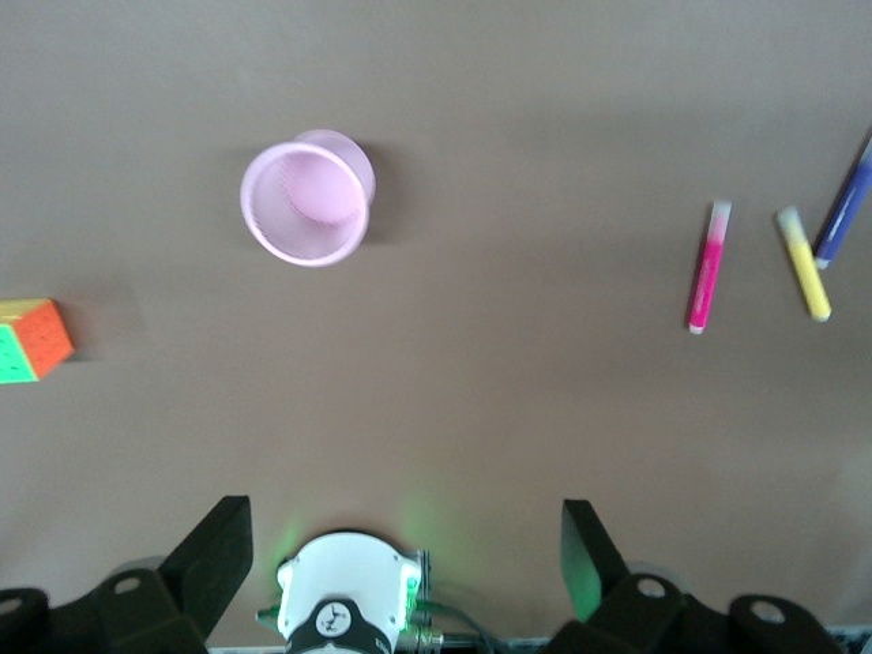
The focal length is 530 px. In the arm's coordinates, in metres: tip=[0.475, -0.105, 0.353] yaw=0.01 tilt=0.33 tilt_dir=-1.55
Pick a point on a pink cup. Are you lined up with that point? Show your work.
Pink cup: at (307, 200)
Spot straight below the gripper: (426, 241)
Error right in the image ≈ -0.105 m
Error up in the image ≈ 0.042 m
Image right, in the arm's axes = (cos(yaw), sin(yaw)) = (cos(0.01), sin(0.01)) = (1.000, 0.010)
Image up, in the arm's axes = (-sin(yaw), cos(yaw)) = (-0.010, 1.000)
Move = error right * image right + error up * image up = -0.105 * (1.000, 0.010) + 0.042 * (-0.010, 1.000) = (-0.105, 0.041) m
New position = tip + move = (0.475, -0.105) + (-0.105, 0.041) = (0.370, -0.064) m
Distance to move = sqrt((-0.105)^2 + 0.041^2) = 0.113 m
Lined up (within 0.02 m)? 0.113 >= 0.02, so no
